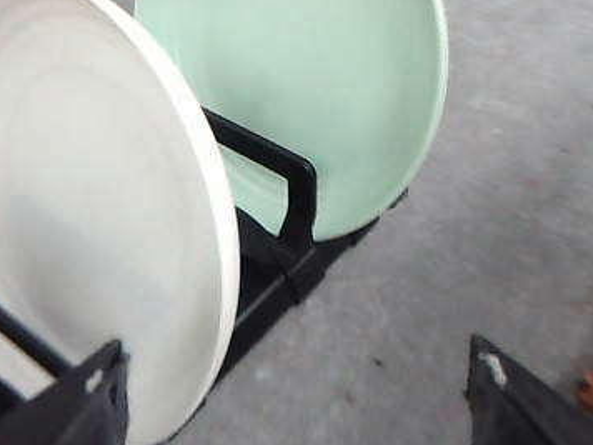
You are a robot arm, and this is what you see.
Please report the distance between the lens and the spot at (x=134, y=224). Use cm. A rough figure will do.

33 centimetres.

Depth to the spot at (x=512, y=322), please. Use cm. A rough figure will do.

The depth is 40 centimetres.

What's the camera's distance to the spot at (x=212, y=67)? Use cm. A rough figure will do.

The depth is 45 centimetres.

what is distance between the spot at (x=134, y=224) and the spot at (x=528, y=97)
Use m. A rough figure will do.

Somewhere around 0.32 metres.

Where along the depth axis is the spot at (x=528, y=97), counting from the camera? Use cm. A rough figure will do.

The camera is 52 centimetres from the spot at (x=528, y=97).

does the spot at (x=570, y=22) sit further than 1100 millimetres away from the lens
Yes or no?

No

